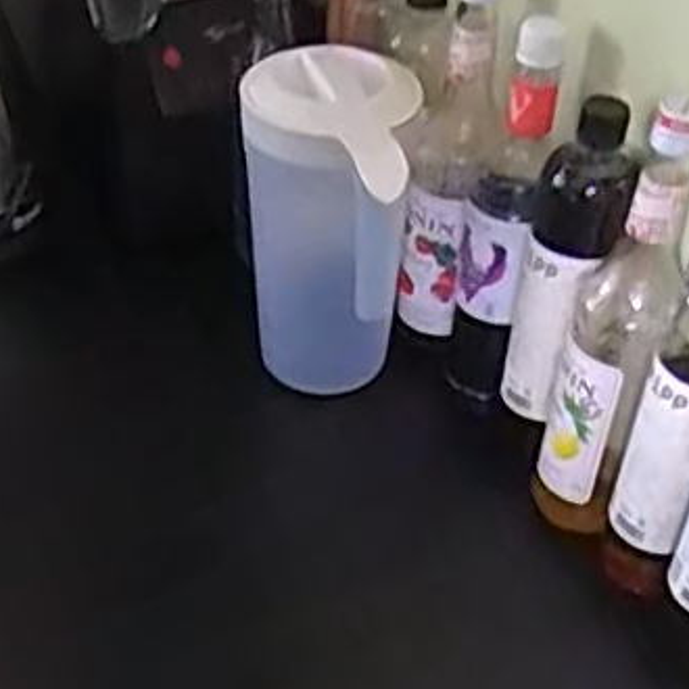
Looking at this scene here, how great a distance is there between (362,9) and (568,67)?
0.772ft

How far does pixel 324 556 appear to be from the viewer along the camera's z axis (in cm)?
99.5

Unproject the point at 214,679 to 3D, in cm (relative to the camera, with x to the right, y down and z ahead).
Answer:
(-11.3, 28.9, 98.4)

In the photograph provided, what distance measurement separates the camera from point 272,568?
99.5cm

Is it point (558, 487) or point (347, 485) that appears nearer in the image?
point (558, 487)

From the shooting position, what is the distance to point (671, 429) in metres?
0.712

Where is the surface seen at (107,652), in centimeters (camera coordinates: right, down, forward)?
(-20.3, 26.2, 97.6)

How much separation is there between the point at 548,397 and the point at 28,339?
0.468 metres

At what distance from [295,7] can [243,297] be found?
0.239 metres

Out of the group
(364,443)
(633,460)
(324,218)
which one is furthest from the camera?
(364,443)

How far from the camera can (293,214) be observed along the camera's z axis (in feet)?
2.869

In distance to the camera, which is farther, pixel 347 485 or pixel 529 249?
pixel 347 485

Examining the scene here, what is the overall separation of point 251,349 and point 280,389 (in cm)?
4.9

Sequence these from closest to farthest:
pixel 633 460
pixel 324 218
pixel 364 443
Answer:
pixel 633 460 → pixel 324 218 → pixel 364 443

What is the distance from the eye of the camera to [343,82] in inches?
32.95

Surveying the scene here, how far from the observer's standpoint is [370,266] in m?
0.836

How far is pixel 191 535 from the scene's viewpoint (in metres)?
0.989

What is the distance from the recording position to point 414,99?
83.1 centimetres

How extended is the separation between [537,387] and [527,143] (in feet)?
0.555

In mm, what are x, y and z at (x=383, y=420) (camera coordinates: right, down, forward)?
(32, 64, 974)

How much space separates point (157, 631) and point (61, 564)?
3.89 inches

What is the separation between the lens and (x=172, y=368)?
103.0cm

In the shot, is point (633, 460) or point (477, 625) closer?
point (633, 460)
